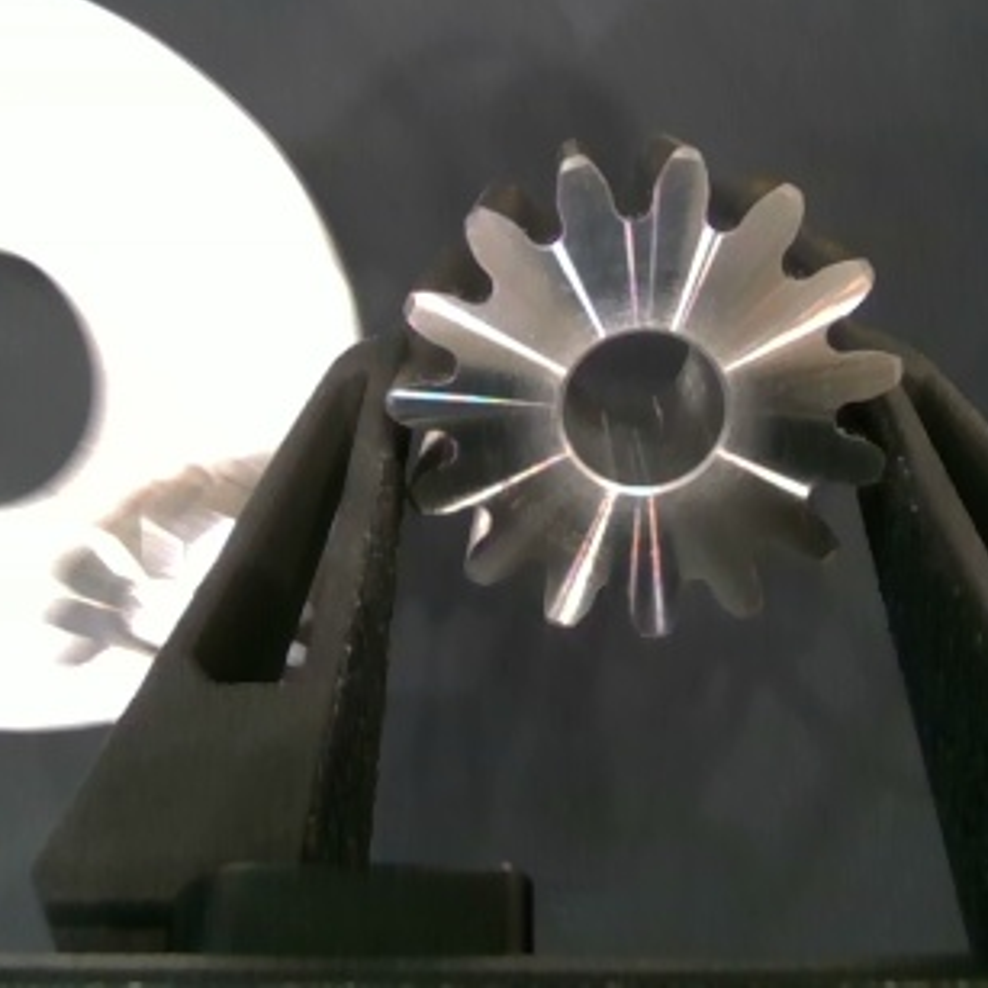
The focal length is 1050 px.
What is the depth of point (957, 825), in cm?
8.9
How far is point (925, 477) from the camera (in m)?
0.093
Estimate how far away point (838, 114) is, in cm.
18.3
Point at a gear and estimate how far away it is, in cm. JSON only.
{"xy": [629, 468], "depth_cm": 10.3}
